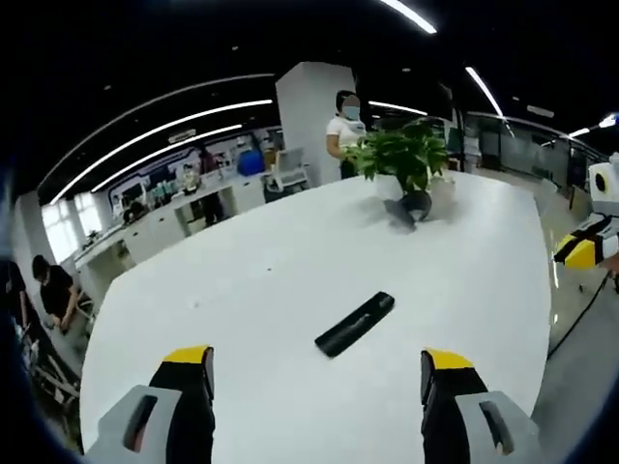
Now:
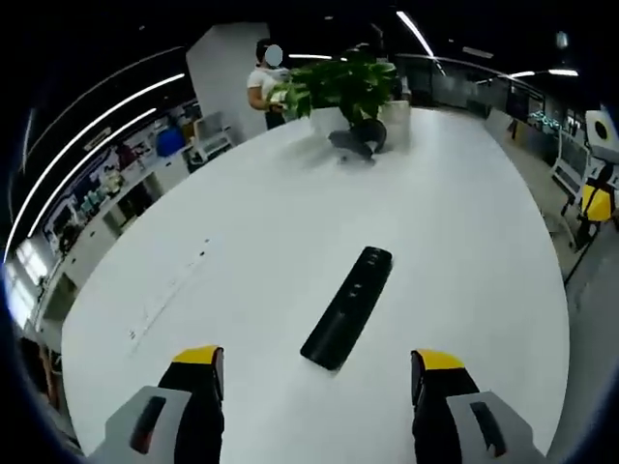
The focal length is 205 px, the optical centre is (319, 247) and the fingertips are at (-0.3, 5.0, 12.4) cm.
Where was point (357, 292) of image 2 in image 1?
[365, 318]
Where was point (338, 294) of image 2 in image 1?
[351, 315]
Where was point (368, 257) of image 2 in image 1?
[379, 298]
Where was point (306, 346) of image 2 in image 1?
[320, 338]
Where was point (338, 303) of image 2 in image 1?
[351, 319]
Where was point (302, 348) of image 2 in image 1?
[317, 338]
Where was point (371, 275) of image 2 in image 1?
[377, 310]
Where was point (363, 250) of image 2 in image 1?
[378, 293]
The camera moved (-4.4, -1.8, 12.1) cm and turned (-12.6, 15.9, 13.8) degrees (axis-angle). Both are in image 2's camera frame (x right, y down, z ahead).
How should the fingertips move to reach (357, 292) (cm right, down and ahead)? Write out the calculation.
In image 1: (365, 318)
Lens distortion: small
Without the rotation = (365, 318) rotated by (12.6, -15.9, -13.8) degrees = (316, 264)
Parallax in x = 316 - 357 = -41 px
Pixels from centre = 316 - 319 = -3 px
Depth = (focal length * move right - pixels from centre * move ahead) / parallax = (205 * (-4.4) - (-3) * 12.1) / (-41) = (-902 - (-36.3)) / (-41) = -865.7 / (-41) = 21.1 cm
Right of the camera = (x - centre x) * depth / focal length = (357 - 319) * 21.1 / 205 = 3.9 cm
Down from the camera = (y - centre y) * depth / focal length = (292 - 247) * 21.1 / 205 = 4.6 cm
Offset = (right, down, depth) - fingertips = (3.9, 4.6, 21.1) - (-0.3, 5.0, 12.4) = (4.2, -0.4, 8.7) cm
Between the fingers? no
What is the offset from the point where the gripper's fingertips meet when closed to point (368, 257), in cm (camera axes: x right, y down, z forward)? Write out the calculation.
In image 1: (379, 298)
Lens distortion: too large to triangulate
Depth by eye ≈ 24.1 cm
Right of the camera = (x - centre x) * depth / focal length = (368 - 319) * 24.1 / 205 = 5.8 cm
Down from the camera = (y - centre y) * depth / focal length = (257 - 247) * 24.1 / 205 = 1.2 cm
Offset = (right, down, depth) - fingertips = (5.8, 1.2, 24.1) - (-0.3, 5.0, 12.4) = (6.1, -3.8, 11.7) cm
Between the fingers? no
